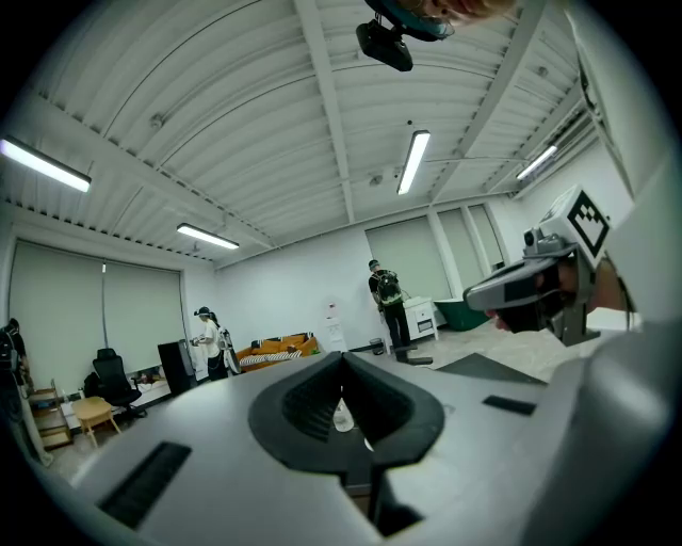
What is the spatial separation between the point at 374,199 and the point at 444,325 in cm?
324.2

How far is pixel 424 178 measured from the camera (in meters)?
2.757

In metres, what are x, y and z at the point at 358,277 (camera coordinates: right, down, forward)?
(0.383, 0.109, 3.584)

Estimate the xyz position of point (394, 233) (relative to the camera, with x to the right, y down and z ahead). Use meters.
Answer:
(1.314, -0.987, 3.798)

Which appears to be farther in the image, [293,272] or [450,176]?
[293,272]

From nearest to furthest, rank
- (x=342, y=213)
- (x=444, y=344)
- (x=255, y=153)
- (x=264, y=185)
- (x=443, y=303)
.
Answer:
(x=255, y=153) → (x=264, y=185) → (x=444, y=344) → (x=443, y=303) → (x=342, y=213)

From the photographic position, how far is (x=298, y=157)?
171.5 centimetres

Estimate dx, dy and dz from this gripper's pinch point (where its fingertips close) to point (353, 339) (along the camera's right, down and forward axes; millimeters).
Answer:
(254, 1436, 3317)

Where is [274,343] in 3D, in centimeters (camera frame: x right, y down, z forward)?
(-158.9, 168.4, 347.3)

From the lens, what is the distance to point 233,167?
5.020ft

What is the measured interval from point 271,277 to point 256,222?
1505 millimetres

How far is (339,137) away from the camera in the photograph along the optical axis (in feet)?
4.513

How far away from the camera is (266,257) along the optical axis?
395.1cm

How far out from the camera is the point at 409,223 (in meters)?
3.790

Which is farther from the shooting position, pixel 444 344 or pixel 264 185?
pixel 444 344

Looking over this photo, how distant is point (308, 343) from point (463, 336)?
303.5cm

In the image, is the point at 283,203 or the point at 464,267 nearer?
the point at 283,203

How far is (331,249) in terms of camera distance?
375.0 centimetres

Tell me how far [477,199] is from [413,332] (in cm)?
410.9

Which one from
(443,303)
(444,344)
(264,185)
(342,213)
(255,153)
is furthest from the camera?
(342,213)

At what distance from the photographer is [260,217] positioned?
274.4cm

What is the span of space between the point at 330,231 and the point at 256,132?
8.856 ft

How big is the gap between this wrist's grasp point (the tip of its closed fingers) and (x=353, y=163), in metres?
2.544

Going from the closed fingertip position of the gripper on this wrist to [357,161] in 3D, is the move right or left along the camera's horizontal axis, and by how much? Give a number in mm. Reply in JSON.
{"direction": "right", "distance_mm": 222}

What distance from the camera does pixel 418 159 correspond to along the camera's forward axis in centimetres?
172.2

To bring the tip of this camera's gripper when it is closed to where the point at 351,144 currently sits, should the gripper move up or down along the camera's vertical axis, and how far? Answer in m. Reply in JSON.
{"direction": "up", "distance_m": 1.672}

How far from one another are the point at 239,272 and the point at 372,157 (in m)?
4.175
